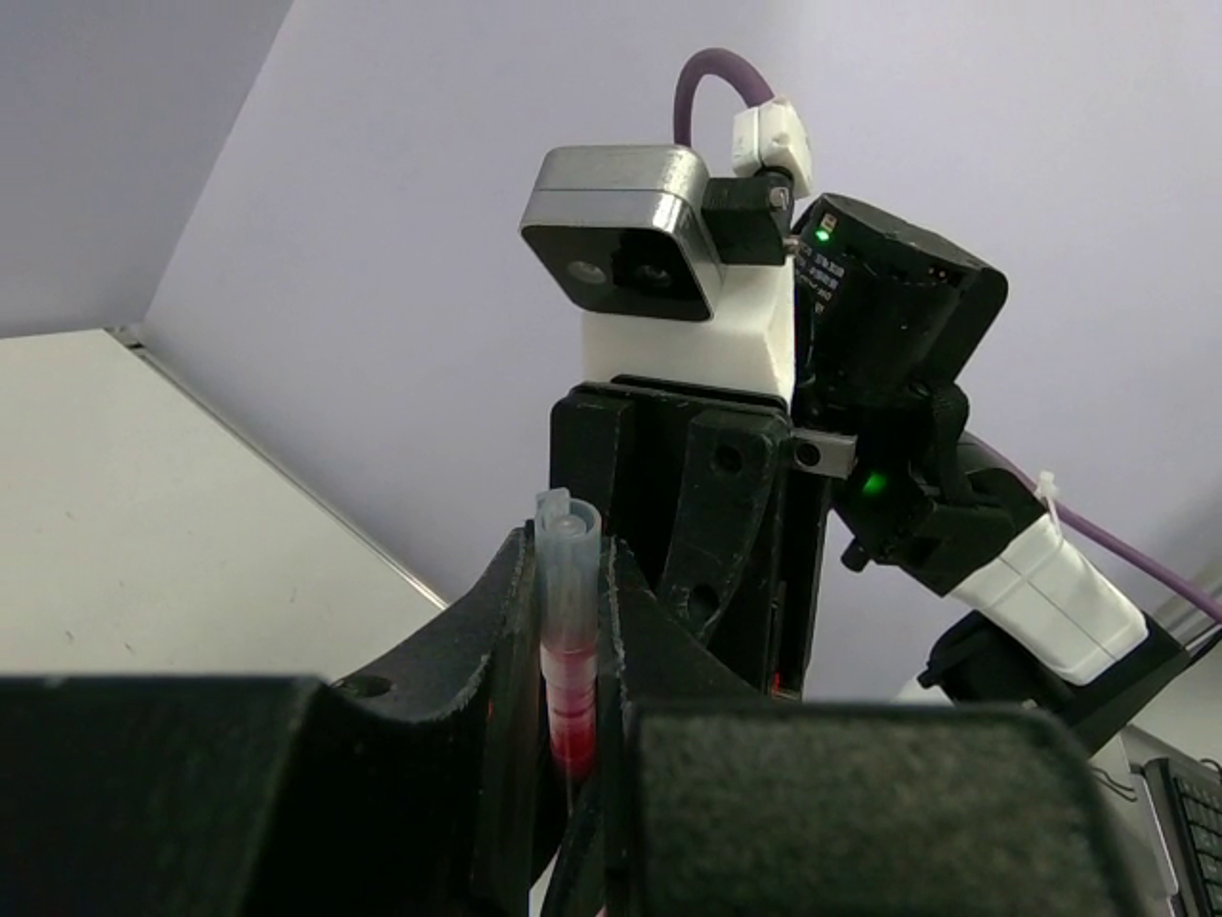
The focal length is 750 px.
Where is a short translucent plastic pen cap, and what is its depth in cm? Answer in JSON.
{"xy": [566, 524], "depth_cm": 12.8}
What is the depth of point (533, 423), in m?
0.778
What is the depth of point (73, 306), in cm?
74.8
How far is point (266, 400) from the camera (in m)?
0.837
